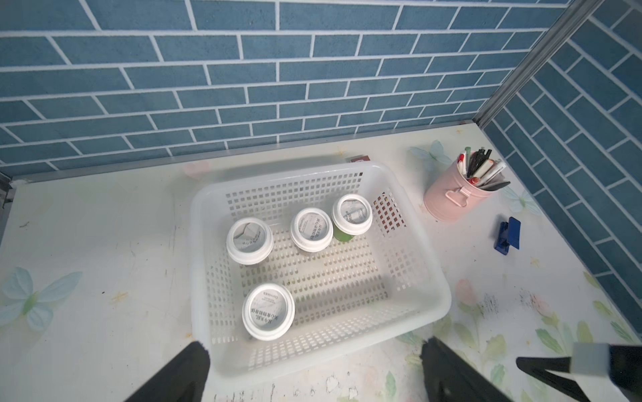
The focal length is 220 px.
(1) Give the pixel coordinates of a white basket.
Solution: (x=416, y=223)
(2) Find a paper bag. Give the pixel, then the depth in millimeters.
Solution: I can't find the paper bag in this picture.
